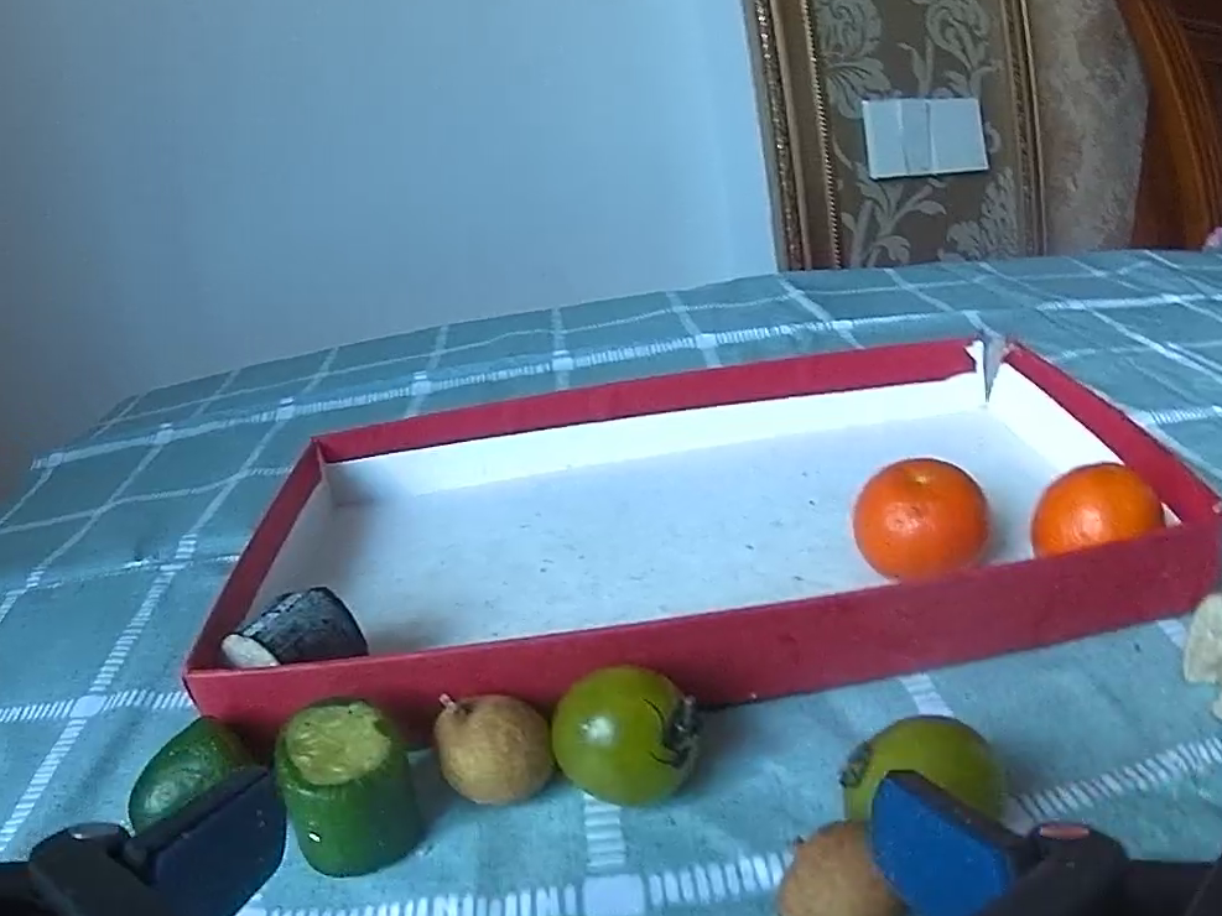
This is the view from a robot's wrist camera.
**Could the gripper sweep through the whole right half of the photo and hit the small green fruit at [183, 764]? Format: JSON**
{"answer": "no"}

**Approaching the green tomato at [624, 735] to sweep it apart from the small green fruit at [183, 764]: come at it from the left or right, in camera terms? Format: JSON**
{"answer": "left"}

